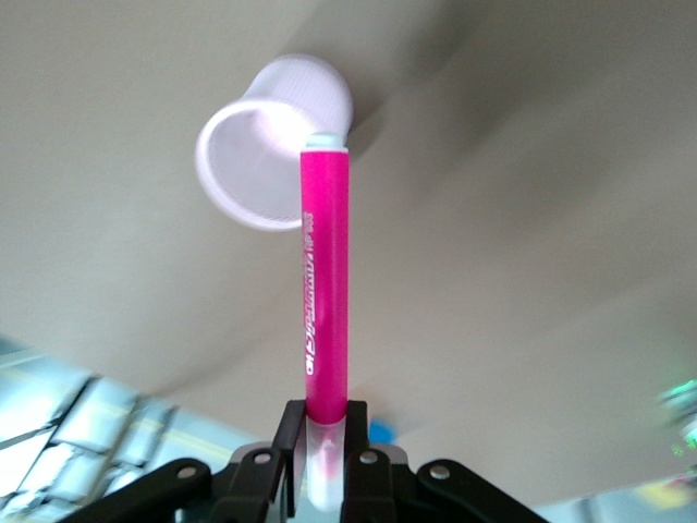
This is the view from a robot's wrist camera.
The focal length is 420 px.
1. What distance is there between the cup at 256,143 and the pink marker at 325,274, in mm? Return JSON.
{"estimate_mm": 239}
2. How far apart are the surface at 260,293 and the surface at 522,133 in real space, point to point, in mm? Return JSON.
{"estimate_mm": 314}
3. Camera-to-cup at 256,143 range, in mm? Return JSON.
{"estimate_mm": 332}
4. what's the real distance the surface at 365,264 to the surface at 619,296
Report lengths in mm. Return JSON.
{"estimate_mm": 265}
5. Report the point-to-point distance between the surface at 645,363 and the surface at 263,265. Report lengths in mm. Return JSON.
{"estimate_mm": 466}
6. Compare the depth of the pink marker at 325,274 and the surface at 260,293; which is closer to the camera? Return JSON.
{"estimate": "pink marker at 325,274"}
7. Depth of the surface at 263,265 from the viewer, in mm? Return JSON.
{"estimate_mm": 453}
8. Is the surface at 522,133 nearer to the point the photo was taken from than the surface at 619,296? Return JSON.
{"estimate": true}
